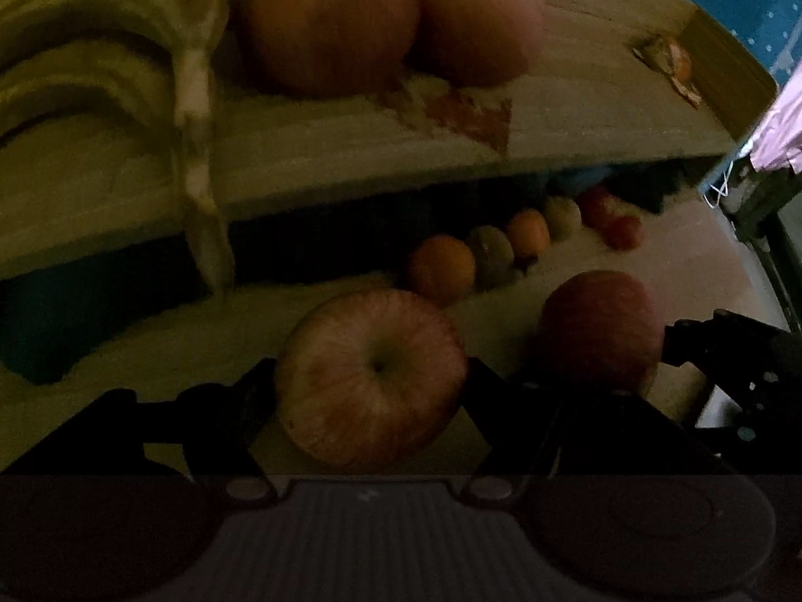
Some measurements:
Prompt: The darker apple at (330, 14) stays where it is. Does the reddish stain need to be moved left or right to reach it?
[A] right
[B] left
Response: [B] left

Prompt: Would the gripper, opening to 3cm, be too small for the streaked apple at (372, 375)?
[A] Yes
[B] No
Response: [A] Yes

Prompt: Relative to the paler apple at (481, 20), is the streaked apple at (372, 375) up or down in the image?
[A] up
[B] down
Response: [B] down

